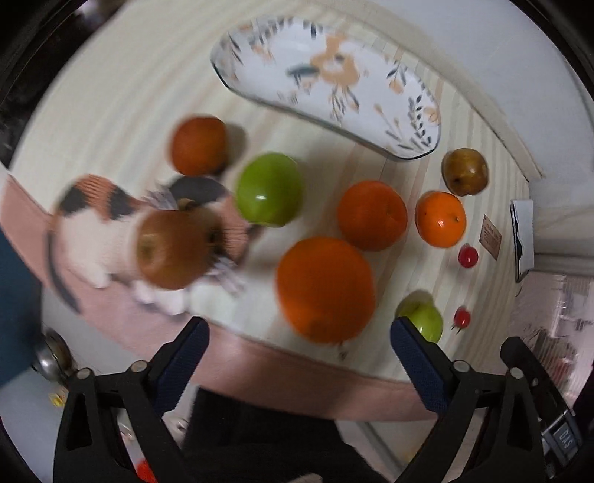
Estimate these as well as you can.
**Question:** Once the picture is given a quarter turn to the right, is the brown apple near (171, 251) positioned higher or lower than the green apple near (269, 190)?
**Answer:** higher

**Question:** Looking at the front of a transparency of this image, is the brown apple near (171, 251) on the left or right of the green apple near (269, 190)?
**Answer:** left

